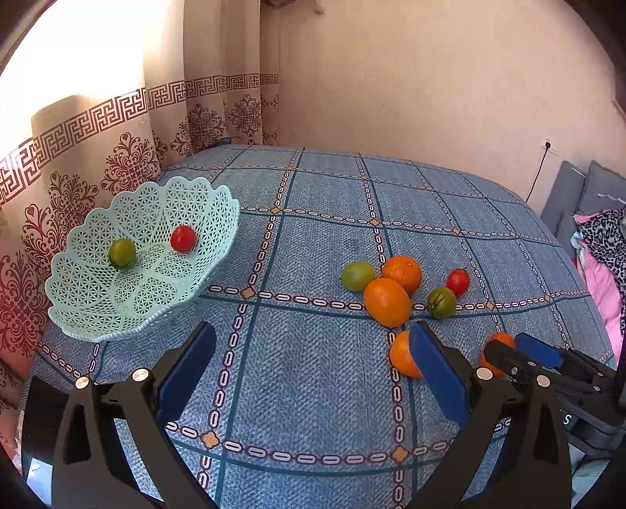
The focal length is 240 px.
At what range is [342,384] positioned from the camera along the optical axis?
0.516 ft

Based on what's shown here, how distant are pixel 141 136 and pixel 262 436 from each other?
0.459 meters

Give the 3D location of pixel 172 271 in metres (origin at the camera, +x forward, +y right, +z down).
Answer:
(0.215, -0.139, 0.014)

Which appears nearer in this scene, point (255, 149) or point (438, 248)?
point (438, 248)

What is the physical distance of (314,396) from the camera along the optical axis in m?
0.149

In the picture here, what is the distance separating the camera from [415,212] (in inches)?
12.80

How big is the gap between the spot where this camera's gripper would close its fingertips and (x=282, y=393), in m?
0.066

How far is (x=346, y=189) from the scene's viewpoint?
355mm

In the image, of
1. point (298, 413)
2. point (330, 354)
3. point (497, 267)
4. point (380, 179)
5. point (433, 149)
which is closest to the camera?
point (298, 413)

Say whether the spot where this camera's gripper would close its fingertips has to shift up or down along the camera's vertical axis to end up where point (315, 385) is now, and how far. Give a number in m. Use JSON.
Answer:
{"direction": "down", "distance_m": 0.057}

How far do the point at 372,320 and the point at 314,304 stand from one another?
53mm

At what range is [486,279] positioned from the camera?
23.8 centimetres

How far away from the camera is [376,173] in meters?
0.420

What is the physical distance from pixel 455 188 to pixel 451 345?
36.2 cm

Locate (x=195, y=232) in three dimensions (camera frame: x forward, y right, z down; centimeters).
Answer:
(24.8, -12.9, -2.8)

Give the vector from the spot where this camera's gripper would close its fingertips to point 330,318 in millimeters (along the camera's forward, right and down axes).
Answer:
(68, 17, 17)

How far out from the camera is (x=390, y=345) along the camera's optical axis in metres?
0.180

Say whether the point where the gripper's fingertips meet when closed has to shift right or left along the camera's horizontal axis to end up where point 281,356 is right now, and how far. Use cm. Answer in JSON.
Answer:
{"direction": "left", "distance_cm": 2.1}

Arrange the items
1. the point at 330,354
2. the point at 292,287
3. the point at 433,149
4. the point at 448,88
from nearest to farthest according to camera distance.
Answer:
the point at 330,354 → the point at 292,287 → the point at 448,88 → the point at 433,149

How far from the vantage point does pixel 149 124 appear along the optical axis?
0.316 meters

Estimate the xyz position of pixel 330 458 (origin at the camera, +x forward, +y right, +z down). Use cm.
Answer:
(11.7, 1.3, 13.1)

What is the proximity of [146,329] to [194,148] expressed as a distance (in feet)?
1.946

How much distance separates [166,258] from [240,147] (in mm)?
373

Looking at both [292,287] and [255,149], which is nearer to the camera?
[292,287]

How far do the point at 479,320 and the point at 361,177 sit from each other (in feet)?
0.969

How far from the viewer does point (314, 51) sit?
0.776 m
